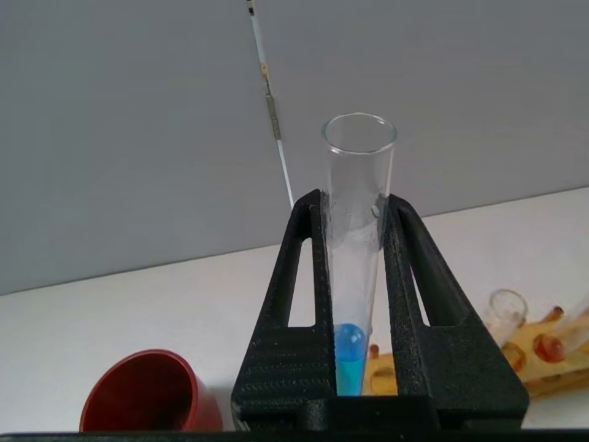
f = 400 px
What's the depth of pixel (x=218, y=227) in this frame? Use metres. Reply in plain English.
The estimated depth of pixel (x=218, y=227) from the camera is 0.442 m.

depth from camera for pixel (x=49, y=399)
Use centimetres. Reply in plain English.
From the lens, pixel (x=49, y=399) is about 39.7 cm away.

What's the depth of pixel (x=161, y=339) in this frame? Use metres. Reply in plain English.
From the lens, pixel (x=161, y=339) is about 0.421 m away.

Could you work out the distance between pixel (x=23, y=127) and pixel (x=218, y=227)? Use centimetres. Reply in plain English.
A string stretched from pixel (x=23, y=127) to pixel (x=218, y=227) would measure 19.4 cm.

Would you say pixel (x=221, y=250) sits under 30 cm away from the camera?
no

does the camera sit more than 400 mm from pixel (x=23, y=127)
no

